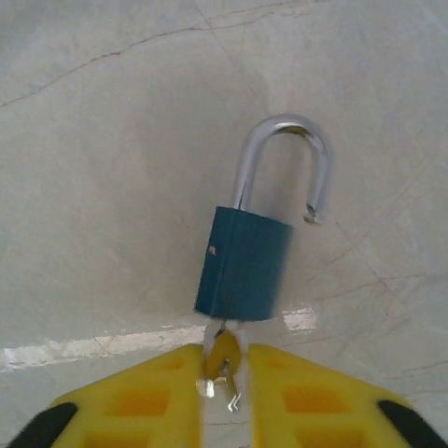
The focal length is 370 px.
Q1. How would the gripper need to translate, in its own coordinates, for its tips to touch the padlock at (247,245) (inches)? Use a full sentence.
A1. The TCP reaches the padlock at (247,245) after a tool-frame translation of 0.2 inches right, 1.1 inches up and 0.4 inches forward.

Q2. how far is the silver shackle at (287,123) away from the gripper tips
Answer in inches. Use a full sentence.
A2. The silver shackle at (287,123) is located 2.5 inches from the end effector's fingertips.

